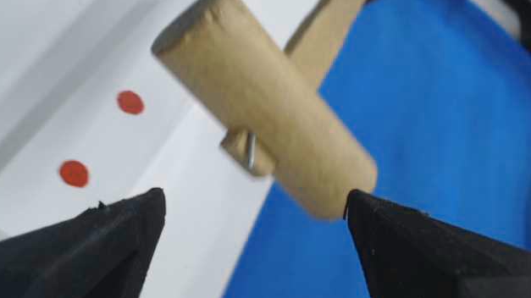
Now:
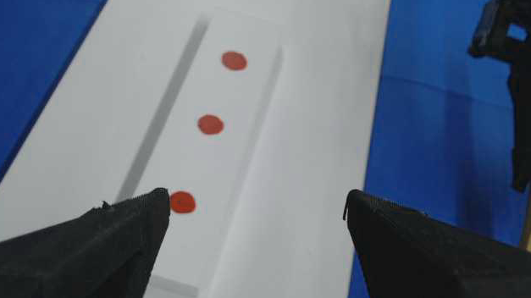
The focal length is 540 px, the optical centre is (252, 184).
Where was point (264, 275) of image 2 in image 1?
hidden
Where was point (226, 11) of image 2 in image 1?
out of view
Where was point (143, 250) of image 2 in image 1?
on the gripper
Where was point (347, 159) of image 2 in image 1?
[248, 188]
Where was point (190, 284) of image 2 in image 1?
hidden
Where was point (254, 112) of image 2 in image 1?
[177, 111]
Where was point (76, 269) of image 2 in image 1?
on the gripper
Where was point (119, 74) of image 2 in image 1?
[50, 17]
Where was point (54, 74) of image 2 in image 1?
out of view
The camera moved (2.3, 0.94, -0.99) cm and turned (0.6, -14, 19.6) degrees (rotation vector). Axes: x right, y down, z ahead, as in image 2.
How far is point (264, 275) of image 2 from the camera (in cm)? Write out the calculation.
In image 1: hidden, so can't triangulate
Estimated depth ~ 32.6 cm
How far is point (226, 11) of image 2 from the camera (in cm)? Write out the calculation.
In image 1: out of view, so can't triangulate
Estimated depth ~ 41.7 cm
